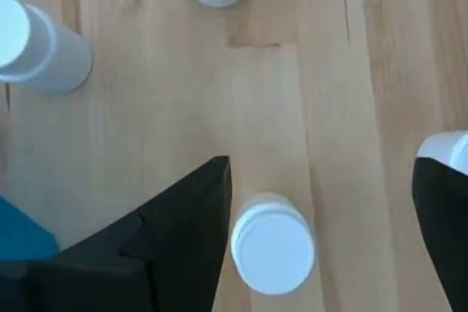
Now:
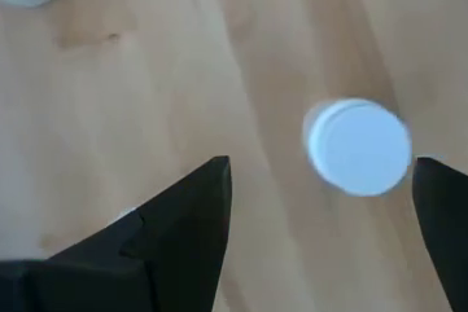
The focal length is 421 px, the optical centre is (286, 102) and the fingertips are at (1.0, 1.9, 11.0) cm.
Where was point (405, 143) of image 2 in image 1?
out of view
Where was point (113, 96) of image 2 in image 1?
[265, 94]
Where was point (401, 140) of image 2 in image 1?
out of view
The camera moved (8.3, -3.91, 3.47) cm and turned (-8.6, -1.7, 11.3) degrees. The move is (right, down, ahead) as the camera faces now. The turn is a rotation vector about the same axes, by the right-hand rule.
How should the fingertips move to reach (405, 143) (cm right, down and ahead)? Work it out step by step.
Same point in image 1: out of view, so can't triangulate
Depth by eye: about 16.3 cm
Right of the camera = (x - centre x) * depth / focal length = (405 - 286) * 16.3 / 421 = 4.6 cm
Down from the camera = (y - centre y) * depth / focal length = (143 - 102) * 16.3 / 421 = 1.6 cm
From the fingertips = (right, down, depth) - fingertips = (4.6, 1.6, 16.3) - (1.0, 1.9, 11.0) = (3.6, -0.3, 5.3) cm
Between the fingers? no
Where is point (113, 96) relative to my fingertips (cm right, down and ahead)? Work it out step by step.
Same point in image 1: (265, 94)
Lens distortion: small
With the camera's turn undone = (265, 94) rotated by (8.6, 1.7, -11.3) degrees = (270, 34)
Shift in x = 270 - 113 = 157 px
Pixels from centre = 270 - 286 = -16 px
Depth = (focal length * move right - pixels from centre * move ahead) / shift = (421 * 8.3 - (-16) * 3.47) / 157 = (3494.3 - (-55.52)) / 157 = 3549.82 / 157 = 22.6 cm
Right of the camera = (x - centre x) * depth / focal length = (113 - 286) * 22.6 / 421 = -9.3 cm
Down from the camera = (y - centre y) * depth / focal length = (96 - 102) * 22.6 / 421 = -0.3 cm
From the fingertips = (right, down, depth) - fingertips = (-9.3, -0.3, 22.6) - (1.0, 1.9, 11.0) = (-10.3, -2.2, 11.6) cm
Between the fingers? no
